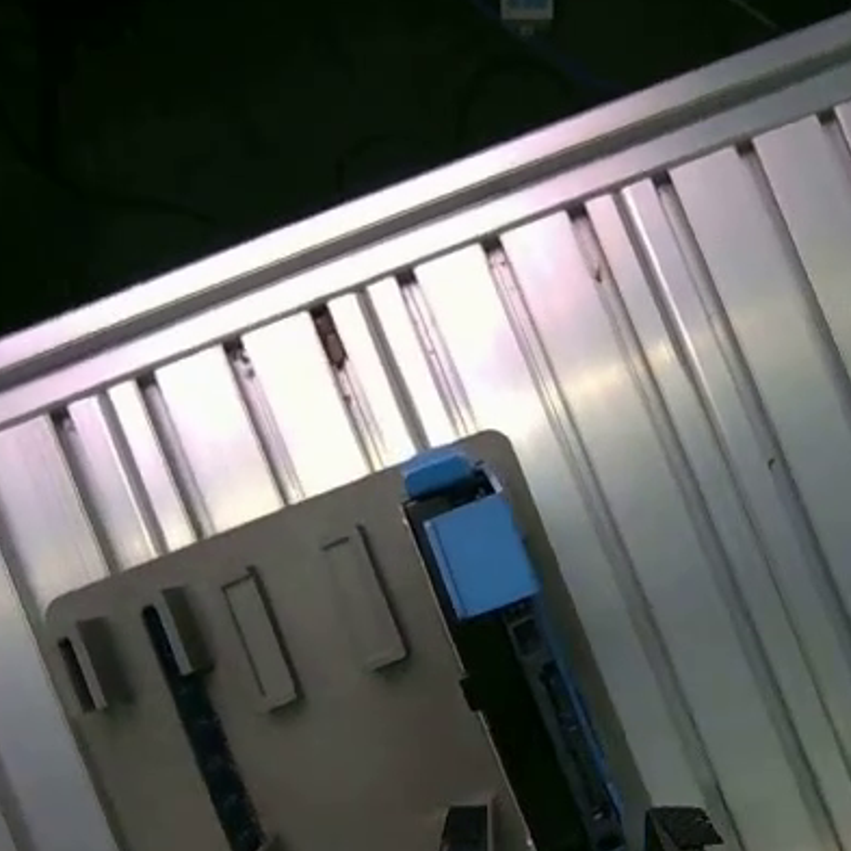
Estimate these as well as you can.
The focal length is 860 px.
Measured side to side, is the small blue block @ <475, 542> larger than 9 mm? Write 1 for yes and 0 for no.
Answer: 1
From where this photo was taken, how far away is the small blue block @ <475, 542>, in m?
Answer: 0.209 m
